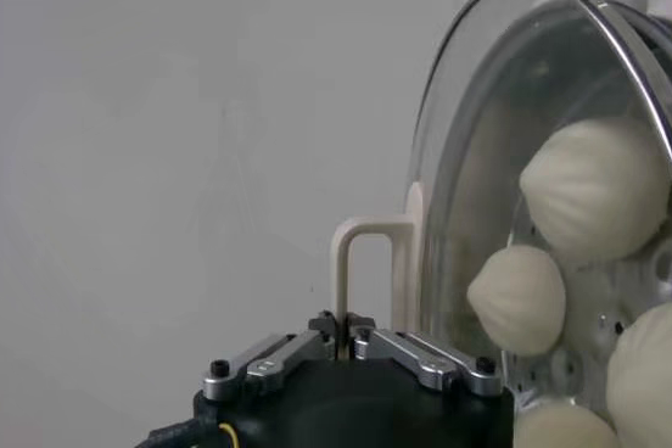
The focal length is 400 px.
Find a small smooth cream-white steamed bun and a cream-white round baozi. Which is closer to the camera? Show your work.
Small smooth cream-white steamed bun: pixel (658, 359), depth ≈ 13.2 cm
Cream-white round baozi: pixel (516, 286), depth ≈ 26.3 cm
Depths: 13.2 < 26.3
Closer to the camera: small smooth cream-white steamed bun
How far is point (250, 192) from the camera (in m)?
0.535
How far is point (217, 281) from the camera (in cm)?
54.4
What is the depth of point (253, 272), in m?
0.542
